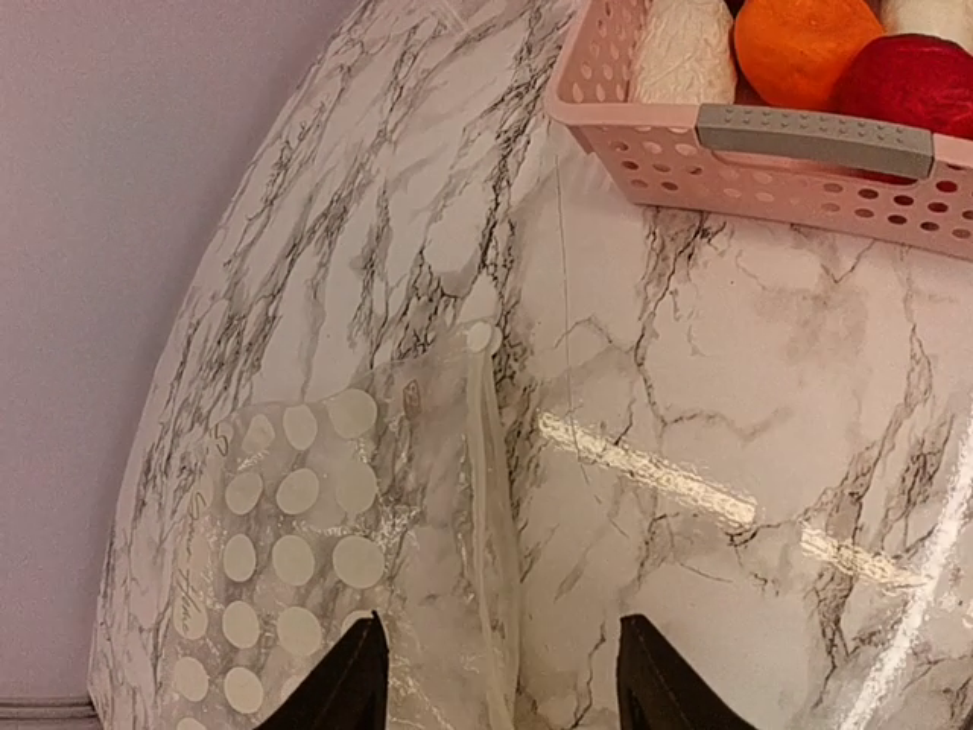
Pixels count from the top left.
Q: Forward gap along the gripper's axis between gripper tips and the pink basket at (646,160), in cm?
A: 15.2 centimetres
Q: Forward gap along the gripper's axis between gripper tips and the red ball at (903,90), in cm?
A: 9.0 centimetres
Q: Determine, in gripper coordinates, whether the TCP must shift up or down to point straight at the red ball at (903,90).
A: up
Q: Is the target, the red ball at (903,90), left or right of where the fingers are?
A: right
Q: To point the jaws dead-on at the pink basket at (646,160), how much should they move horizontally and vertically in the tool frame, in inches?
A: 2.4 inches right, 3.4 inches up
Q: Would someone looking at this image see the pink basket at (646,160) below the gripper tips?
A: no
